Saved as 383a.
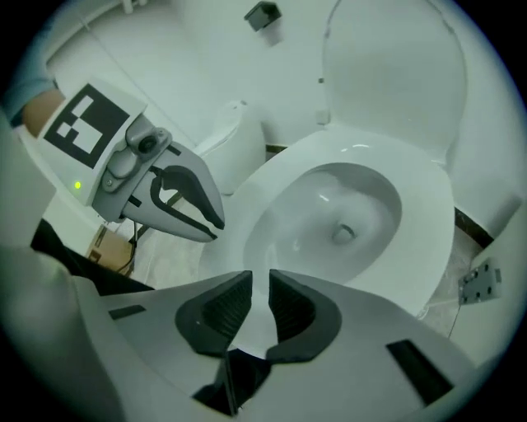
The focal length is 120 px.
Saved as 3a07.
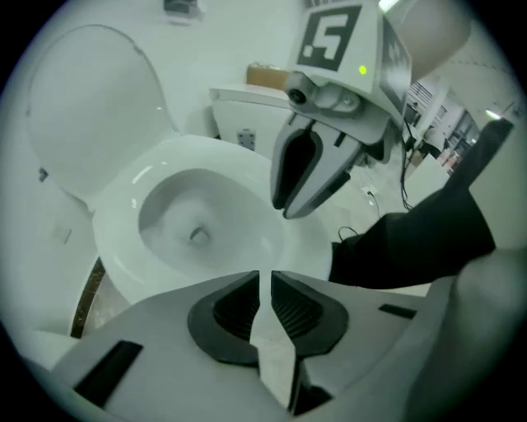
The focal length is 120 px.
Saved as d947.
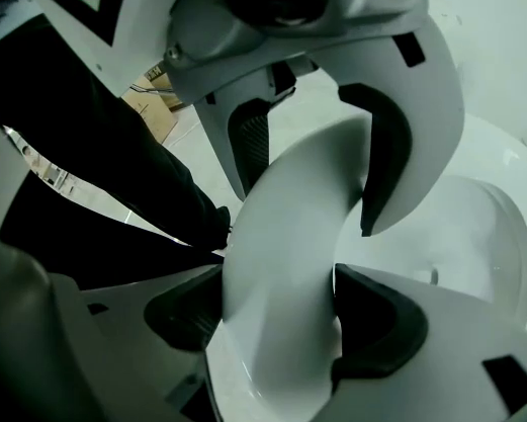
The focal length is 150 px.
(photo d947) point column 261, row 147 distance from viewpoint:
0.090 meters
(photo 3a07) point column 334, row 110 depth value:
0.068 meters
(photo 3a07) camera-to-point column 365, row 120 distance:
0.056 meters
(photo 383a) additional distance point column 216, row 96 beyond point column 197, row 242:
0.288 meters
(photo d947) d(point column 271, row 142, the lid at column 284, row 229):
0.683 meters
